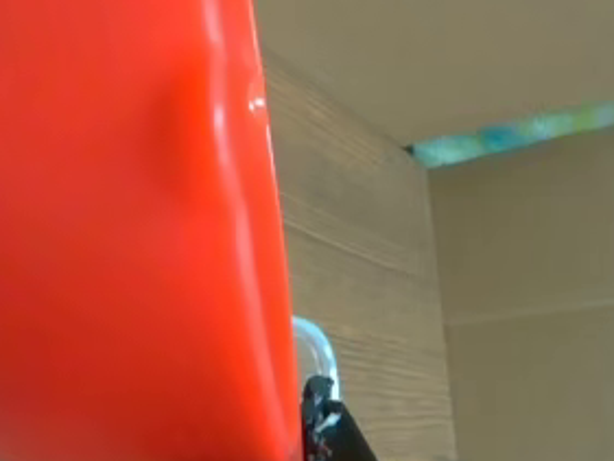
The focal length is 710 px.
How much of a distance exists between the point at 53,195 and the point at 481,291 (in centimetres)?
88.0

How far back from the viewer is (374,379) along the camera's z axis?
0.728m

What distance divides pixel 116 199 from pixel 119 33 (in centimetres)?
1.4

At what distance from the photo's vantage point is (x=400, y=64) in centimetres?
72.3

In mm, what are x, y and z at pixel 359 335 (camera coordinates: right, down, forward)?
(52, 104, 720)

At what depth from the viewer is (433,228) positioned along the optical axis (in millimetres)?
955

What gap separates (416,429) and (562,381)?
0.182 meters

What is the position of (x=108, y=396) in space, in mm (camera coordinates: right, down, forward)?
(-19, 16, 70)

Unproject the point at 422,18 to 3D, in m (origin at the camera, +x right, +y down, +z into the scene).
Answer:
(0.107, -0.196, 0.645)

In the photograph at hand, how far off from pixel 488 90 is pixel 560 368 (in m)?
0.329

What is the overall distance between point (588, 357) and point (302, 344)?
444 mm

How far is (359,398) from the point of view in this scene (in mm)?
695

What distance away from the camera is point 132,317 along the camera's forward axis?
0.214ft

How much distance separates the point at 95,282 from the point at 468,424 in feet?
2.817

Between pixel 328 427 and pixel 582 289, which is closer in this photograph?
pixel 328 427

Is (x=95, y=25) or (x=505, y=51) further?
(x=505, y=51)

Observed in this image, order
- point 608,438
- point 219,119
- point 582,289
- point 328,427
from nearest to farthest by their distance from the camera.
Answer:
1. point 219,119
2. point 328,427
3. point 608,438
4. point 582,289

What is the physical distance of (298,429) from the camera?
78 millimetres

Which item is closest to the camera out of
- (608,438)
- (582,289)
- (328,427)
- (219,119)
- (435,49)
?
(219,119)

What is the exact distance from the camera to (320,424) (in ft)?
0.274

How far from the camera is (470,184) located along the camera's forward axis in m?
0.951

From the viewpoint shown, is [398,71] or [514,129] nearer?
[398,71]

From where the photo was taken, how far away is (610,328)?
80.8cm
